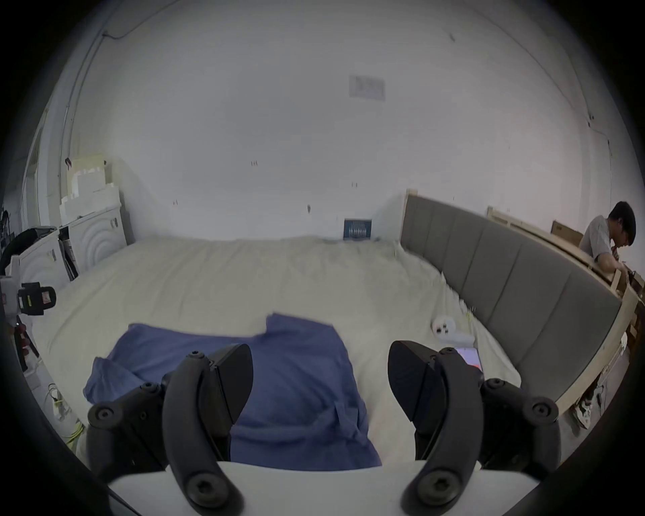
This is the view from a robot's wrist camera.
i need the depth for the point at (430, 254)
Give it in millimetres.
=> 754 millimetres.
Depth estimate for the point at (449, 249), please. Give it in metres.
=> 0.616 metres.
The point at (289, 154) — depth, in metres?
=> 1.003 metres.
